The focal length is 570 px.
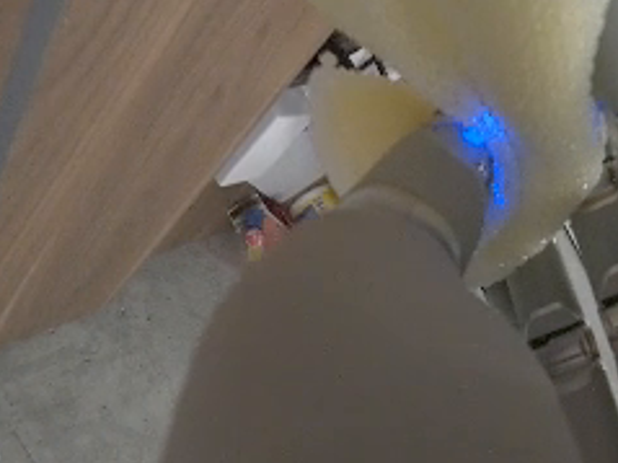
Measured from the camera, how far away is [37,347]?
2.990ft

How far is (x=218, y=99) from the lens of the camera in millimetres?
580

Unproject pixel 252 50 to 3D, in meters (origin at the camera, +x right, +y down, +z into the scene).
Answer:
(-0.039, -0.135, 0.540)

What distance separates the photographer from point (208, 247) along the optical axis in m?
1.168

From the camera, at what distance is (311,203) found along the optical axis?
122.7 cm

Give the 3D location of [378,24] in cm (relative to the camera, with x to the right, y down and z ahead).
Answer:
(1.3, -3.2, 10.5)

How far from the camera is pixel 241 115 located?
0.632 meters

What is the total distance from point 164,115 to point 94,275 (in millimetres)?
326

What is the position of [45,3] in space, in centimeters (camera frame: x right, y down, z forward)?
(-13.7, -11.0, 38.9)

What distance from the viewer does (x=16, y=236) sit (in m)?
0.618

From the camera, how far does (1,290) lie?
27.69 inches

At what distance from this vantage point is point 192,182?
71.4 centimetres

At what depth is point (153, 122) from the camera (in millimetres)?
562

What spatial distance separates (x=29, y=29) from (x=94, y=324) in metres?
0.643

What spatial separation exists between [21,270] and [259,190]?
1.421 ft
